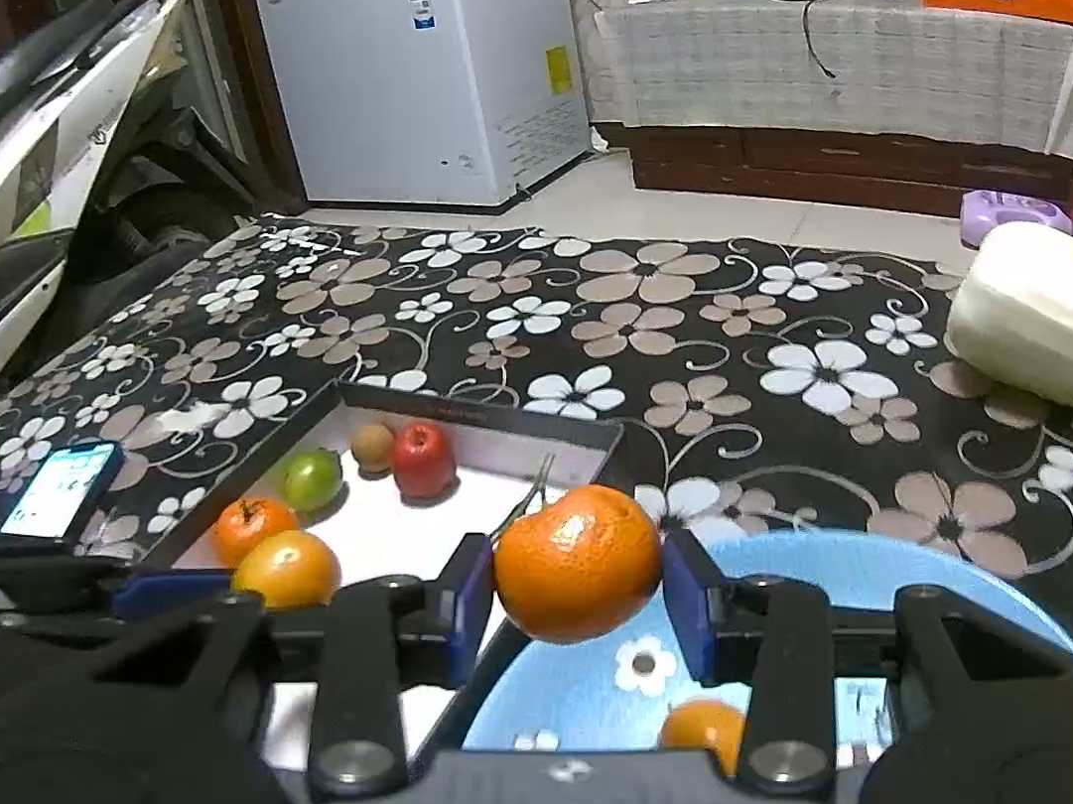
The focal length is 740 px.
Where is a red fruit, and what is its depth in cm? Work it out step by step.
Location: (421, 455)
Edge pixels: (423, 421), (423, 498)
Apparent size = 498 - 421 = 77 px
Actual size ≈ 3.7 cm
Distance = focal length * actual size / apparent size = 740 * 3.7 / 77 = 35.6 cm
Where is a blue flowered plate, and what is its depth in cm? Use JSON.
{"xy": [603, 693], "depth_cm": 23.8}
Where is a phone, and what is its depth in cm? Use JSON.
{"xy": [52, 509], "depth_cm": 37.6}
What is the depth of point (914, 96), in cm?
147.1
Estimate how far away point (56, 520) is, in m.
0.367
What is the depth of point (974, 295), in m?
0.335
